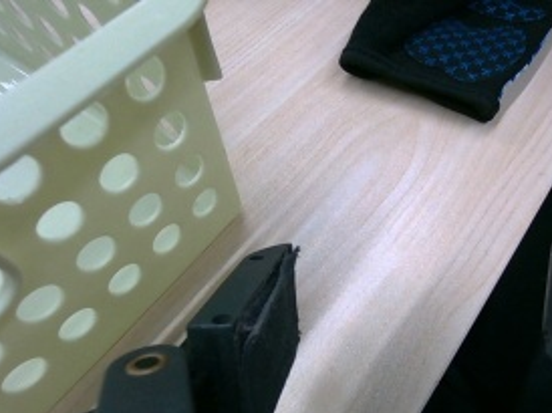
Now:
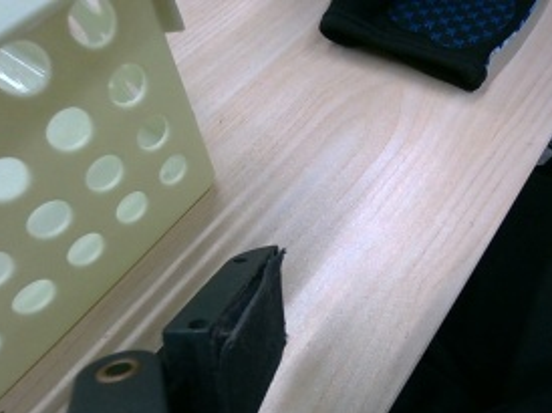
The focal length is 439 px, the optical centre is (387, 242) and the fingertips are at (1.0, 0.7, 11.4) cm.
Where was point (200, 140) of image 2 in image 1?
[229, 174]
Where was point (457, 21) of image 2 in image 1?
[470, 55]
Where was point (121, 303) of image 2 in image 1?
[154, 327]
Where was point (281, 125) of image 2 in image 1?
[302, 156]
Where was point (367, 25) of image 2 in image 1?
[385, 60]
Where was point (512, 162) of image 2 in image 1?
[525, 192]
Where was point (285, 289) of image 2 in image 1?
[304, 310]
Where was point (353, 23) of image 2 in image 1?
[372, 58]
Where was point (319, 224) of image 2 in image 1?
[340, 253]
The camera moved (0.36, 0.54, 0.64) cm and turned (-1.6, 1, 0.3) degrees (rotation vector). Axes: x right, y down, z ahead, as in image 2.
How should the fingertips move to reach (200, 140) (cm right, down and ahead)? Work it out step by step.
Same point in image 1: (229, 174)
Lens distortion: small
Corrected for the turn = (229, 174) rotated by (1.6, -1, -0.3) degrees = (219, 162)
Disparity in y = 162 - 140 = 22 px
Pixels from centre = 162 - 242 = -80 px
Depth = (focal length * move down - pixels from centre * move ahead) / disparity = (439 * 0.54 - (-80) * 0.64) / 22 = (237.06 - (-51.2)) / 22 = 288.26 / 22 = 13.1 cm
Right of the camera = (x - centre x) * depth / focal length = (200 - 387) * 13.1 / 439 = -5.6 cm
Down from the camera = (y - centre y) * depth / focal length = (140 - 242) * 13.1 / 439 = -3.0 cm
From the fingertips = (right, down, depth) - fingertips = (-5.6, -3.0, 13.1) - (1.0, 0.7, 11.4) = (-6.6, -3.7, 1.7) cm
Is that point where the fingertips would close? no
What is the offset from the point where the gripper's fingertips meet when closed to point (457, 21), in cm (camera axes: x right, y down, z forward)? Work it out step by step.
Same point in image 1: (470, 55)
Lens distortion: small
Corrected for the turn = (470, 55) rotated by (1.6, -1, -0.3) degrees = (462, 41)
Disparity in y = 41 - 21 = 20 px
Pixels from centre = 41 - 242 = -201 px
Depth = (focal length * move down - pixels from centre * move ahead) / disparity = (439 * 0.54 - (-201) * 0.64) / 20 = (237.06 - (-128.64)) / 20 = 365.7 / 20 = 18.3 cm
Right of the camera = (x - centre x) * depth / focal length = (457 - 387) * 18.3 / 439 = 2.9 cm
Down from the camera = (y - centre y) * depth / focal length = (21 - 242) * 18.3 / 439 = -9.2 cm
From the fingertips = (right, down, depth) - fingertips = (2.9, -9.2, 18.3) - (1.0, 0.7, 11.4) = (1.9, -9.9, 6.9) cm
Is that point where the fingertips would close? no
